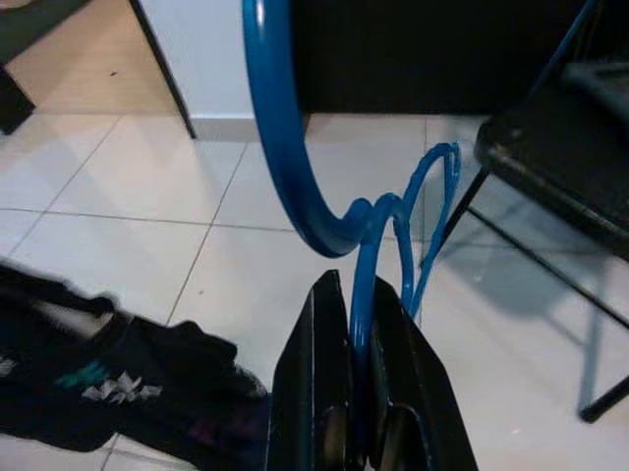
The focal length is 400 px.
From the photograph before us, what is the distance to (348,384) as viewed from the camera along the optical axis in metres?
0.065

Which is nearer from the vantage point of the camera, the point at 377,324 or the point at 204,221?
the point at 377,324

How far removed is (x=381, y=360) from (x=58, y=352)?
0.888 ft

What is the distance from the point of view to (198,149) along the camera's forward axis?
109.1cm

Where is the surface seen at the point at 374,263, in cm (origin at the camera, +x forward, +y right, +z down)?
(8.4, 1.4, 0.8)

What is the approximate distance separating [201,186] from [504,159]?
74.7cm

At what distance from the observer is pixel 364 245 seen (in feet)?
0.268

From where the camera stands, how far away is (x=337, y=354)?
2.77 inches

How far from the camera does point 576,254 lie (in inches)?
31.90

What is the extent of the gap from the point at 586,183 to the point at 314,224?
1.668 feet

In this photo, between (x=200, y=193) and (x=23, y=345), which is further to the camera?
(x=200, y=193)

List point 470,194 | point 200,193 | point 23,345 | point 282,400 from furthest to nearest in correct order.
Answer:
point 200,193 → point 470,194 → point 23,345 → point 282,400

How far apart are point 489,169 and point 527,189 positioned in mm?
59

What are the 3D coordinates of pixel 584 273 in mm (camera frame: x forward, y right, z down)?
(785, 557, 97)

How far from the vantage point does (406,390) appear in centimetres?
6.6

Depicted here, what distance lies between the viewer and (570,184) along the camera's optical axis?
17.97 inches

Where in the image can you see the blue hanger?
(296,178)

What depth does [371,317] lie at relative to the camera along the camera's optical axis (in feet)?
0.258
